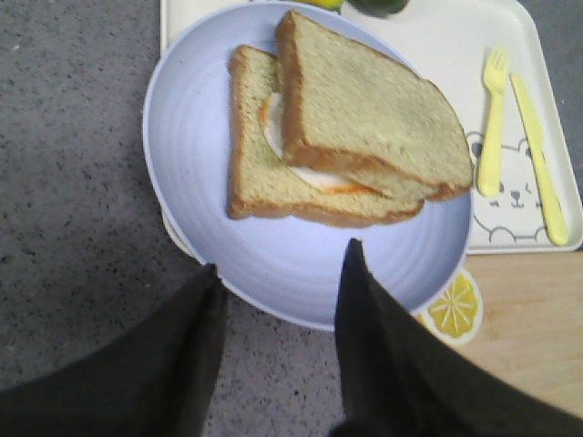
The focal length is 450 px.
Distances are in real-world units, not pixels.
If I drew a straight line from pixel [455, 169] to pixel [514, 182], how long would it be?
0.15 metres
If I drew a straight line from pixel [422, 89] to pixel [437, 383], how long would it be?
0.27 metres
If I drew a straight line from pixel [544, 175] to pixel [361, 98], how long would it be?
0.25 metres
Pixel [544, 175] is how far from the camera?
0.41 metres
